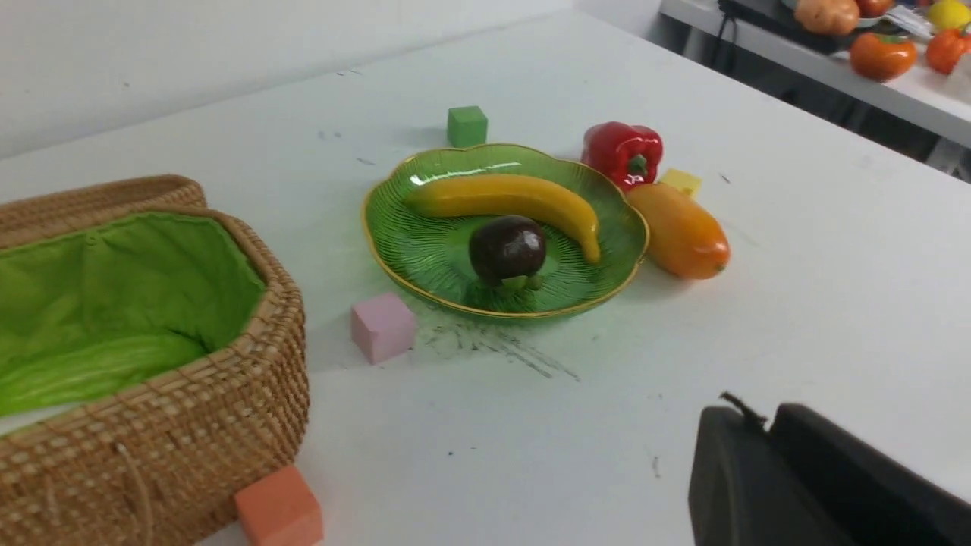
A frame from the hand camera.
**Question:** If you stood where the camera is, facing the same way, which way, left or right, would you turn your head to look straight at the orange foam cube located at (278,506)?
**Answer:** Left

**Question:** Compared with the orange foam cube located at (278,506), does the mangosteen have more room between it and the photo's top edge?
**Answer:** No

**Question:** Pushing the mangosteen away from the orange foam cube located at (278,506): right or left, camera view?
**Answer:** Right

